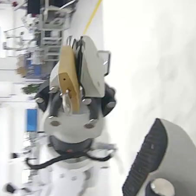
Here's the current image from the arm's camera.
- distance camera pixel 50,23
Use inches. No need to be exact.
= 208
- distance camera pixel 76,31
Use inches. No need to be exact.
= 181
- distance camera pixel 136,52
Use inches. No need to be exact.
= 19
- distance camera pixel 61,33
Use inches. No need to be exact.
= 223
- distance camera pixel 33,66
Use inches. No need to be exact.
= 227
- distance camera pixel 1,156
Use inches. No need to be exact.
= 238
